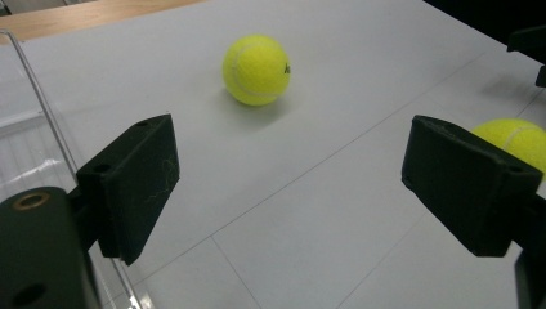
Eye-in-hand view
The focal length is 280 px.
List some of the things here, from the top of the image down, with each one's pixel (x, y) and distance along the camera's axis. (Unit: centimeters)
1. yellow tennis ball: [256, 70], 24.3 cm
2. yellow tennis ball: [524, 139], 22.6 cm
3. clear plastic container: [34, 151], 22.2 cm

